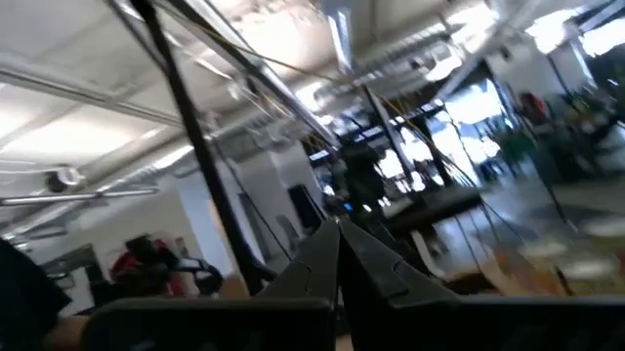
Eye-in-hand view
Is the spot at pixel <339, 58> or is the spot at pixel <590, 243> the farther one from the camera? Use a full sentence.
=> Out of the spot at pixel <339, 58> and the spot at pixel <590, 243>, the one further from the camera is the spot at pixel <339, 58>.
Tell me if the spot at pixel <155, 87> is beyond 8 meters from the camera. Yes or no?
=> no
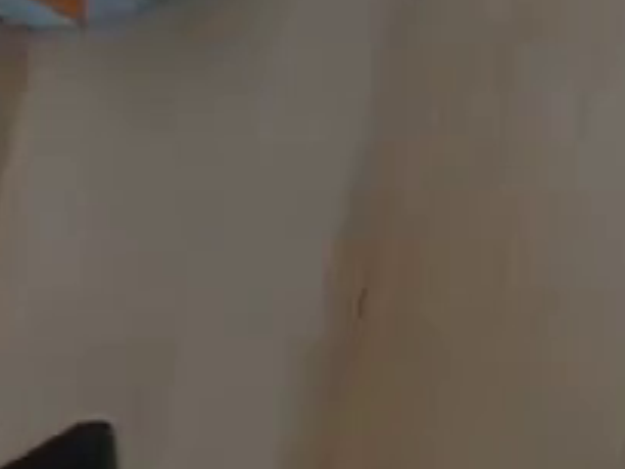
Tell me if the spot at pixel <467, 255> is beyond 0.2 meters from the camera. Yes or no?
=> no
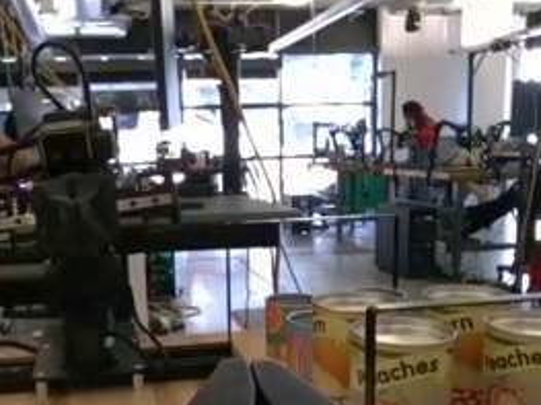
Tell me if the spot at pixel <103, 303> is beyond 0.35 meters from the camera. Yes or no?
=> yes
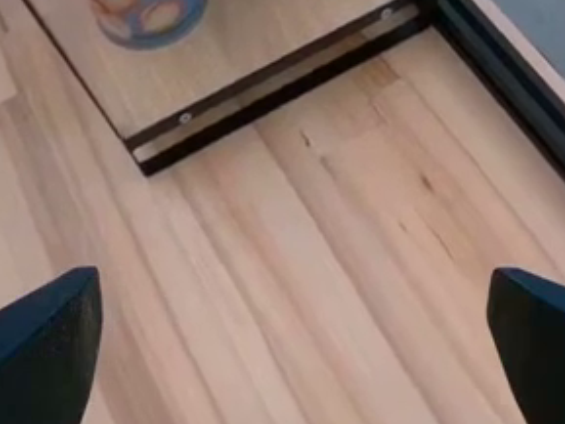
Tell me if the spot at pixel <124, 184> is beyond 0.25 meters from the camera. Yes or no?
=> yes
